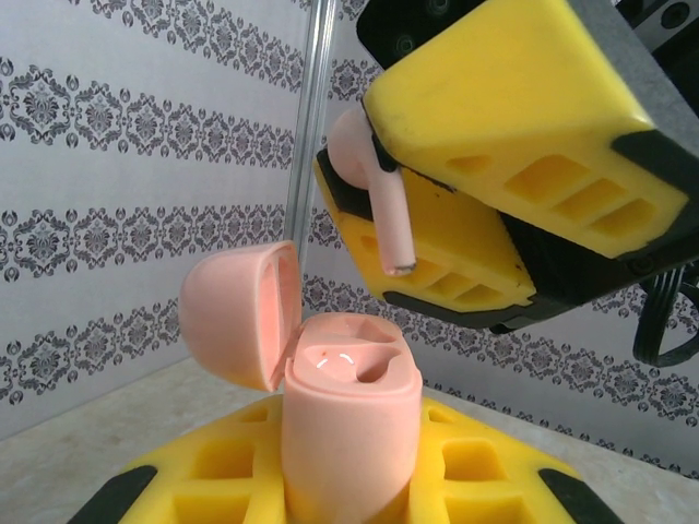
How far apart are the open pink case seen at 350,420 and the pink earbud seen at 360,153 in real space, point to point?
a. 4.4 cm
b. 7.4 cm
c. 2.5 cm
d. 1.5 cm

a

what is distance between the stem seen at 391,224 and pixel 318,290
a. 151.9 cm
b. 78.5 cm
c. 293.9 cm

b

The pink earbud seen at 360,153 is it farther from camera than pixel 499,373?
a. Yes
b. No

b

Pixel 318,290 and pixel 608,37: which one is nearer to the camera?
a. pixel 608,37
b. pixel 318,290

a

What's the distance to the open pink case seen at 350,420 from the camera position?
a. 5.7 cm
b. 12.3 cm

a

Is it the case that pixel 658,83 is closer to the camera than pixel 46,332?
a. No
b. Yes

b

Of pixel 488,352 and the stem seen at 391,224, which has the smaller depth?
a. the stem seen at 391,224
b. pixel 488,352

a

